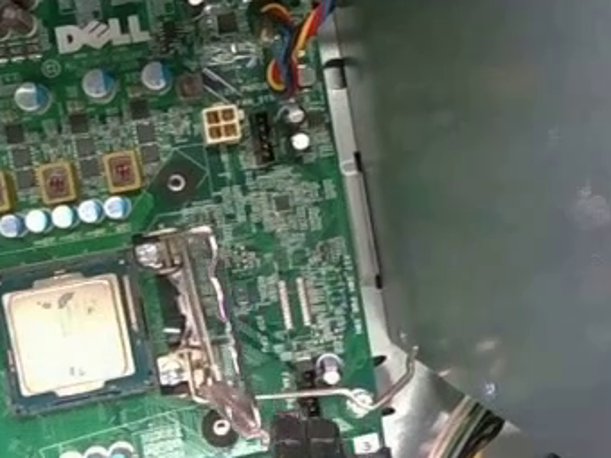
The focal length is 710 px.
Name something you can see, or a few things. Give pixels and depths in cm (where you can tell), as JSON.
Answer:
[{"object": "cpu", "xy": [70, 334], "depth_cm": 19.9}, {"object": "thin wire lever", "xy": [326, 392]}, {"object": "grey case wall", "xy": [509, 135], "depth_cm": 12.7}]

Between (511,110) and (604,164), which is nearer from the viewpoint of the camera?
(604,164)

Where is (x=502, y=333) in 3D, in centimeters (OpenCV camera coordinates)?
(4.0, 2.1, 14.7)

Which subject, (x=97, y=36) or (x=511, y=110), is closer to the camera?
(x=511, y=110)

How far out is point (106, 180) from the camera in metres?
0.200

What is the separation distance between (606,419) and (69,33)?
0.169 metres

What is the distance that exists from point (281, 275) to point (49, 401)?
76 mm

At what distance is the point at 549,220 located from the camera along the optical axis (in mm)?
120

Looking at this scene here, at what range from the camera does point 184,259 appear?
0.687 ft

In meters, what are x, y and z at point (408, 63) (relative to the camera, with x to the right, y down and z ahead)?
(0.024, -0.039, 0.170)

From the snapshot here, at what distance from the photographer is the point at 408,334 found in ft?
0.700

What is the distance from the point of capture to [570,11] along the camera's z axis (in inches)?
4.02

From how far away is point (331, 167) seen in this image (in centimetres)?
21.8

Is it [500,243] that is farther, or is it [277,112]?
[277,112]

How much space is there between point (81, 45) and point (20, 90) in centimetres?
2.3

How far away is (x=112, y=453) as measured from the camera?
0.208 meters

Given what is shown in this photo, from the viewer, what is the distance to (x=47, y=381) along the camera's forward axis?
199 millimetres

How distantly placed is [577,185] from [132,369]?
0.459 ft
